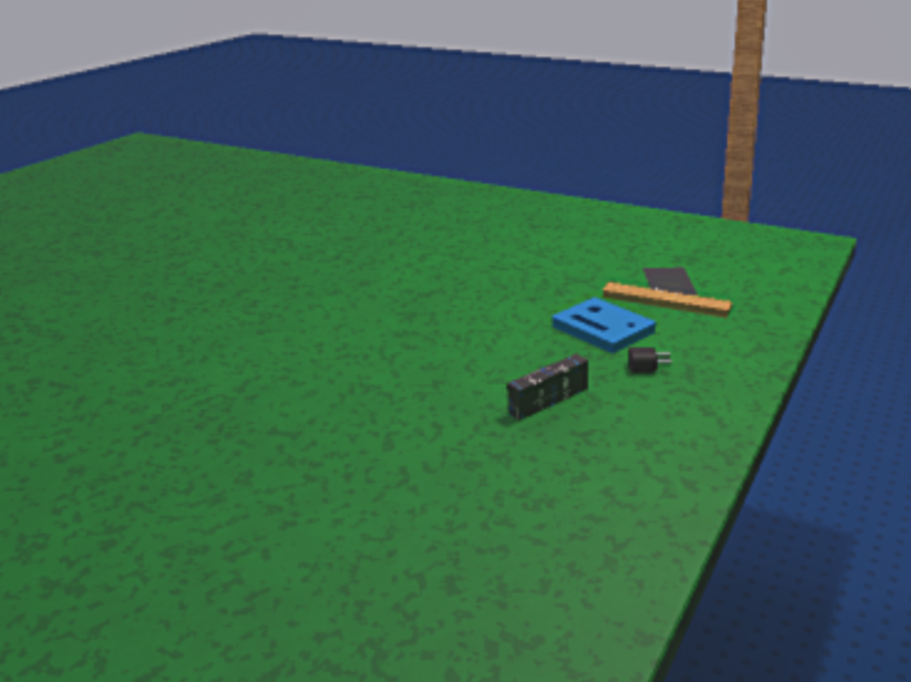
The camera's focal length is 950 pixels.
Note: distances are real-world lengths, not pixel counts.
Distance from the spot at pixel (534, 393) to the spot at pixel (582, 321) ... 193 mm
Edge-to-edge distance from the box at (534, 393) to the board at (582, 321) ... 74 mm
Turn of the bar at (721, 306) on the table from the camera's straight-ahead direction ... 62°
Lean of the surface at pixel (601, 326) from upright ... 84°
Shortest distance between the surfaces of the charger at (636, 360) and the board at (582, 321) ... 24 mm
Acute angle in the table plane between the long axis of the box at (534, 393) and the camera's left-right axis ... 37°
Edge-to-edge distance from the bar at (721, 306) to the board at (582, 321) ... 30 mm
